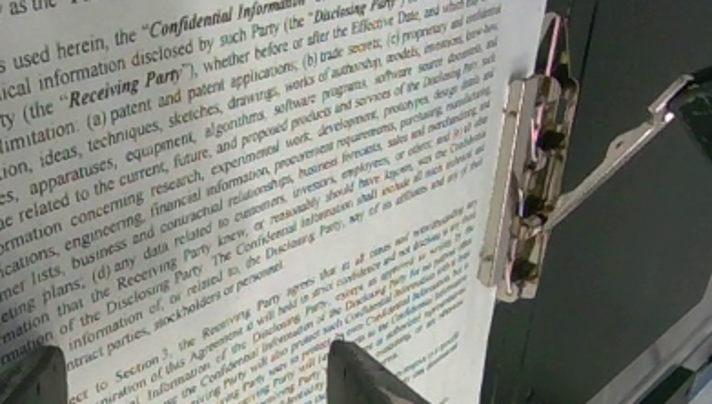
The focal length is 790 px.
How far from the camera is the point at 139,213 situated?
149mm

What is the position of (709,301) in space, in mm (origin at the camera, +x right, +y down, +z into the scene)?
(219, 65, 546)

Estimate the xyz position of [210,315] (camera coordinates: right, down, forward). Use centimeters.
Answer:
(-3.3, 2.6, 17.4)

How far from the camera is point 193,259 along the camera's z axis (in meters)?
0.165

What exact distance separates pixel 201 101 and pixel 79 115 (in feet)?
0.090

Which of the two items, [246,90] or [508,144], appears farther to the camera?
[508,144]

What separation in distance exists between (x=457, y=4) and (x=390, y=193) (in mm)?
50

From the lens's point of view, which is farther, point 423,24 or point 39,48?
point 423,24

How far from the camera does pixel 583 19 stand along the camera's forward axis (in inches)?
10.70

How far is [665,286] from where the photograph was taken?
1.498 ft

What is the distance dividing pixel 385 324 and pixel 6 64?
143 mm

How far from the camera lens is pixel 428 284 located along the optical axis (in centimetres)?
24.6

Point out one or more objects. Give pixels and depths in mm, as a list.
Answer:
- clip [530, 170]: 260 mm

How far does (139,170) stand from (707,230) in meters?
0.410

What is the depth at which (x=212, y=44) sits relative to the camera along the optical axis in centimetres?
15.1

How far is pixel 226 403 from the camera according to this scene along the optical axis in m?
0.188

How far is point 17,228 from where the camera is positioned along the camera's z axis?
5.05 inches

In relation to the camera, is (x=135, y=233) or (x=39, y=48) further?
(x=135, y=233)
